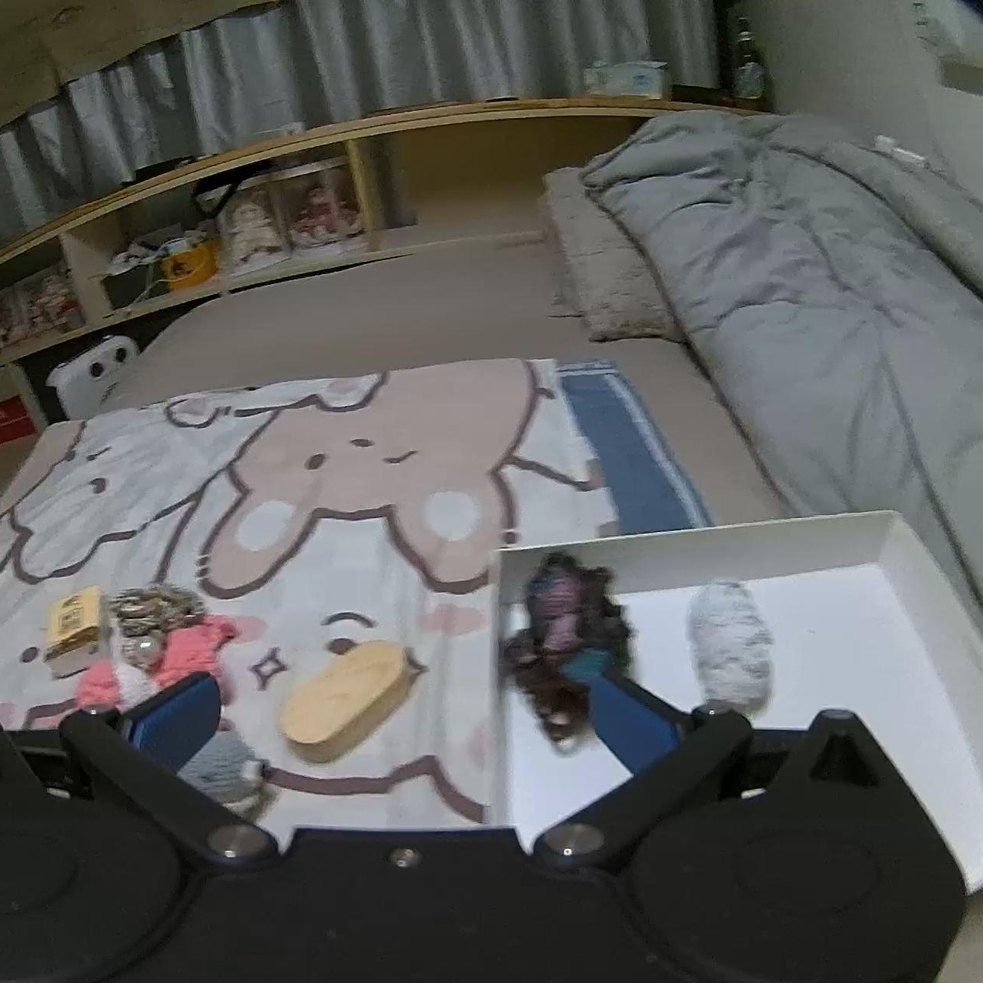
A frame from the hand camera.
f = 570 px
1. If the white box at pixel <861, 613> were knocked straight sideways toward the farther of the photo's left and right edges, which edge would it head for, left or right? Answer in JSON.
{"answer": "left"}
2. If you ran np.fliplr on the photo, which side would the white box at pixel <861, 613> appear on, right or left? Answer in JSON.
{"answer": "left"}
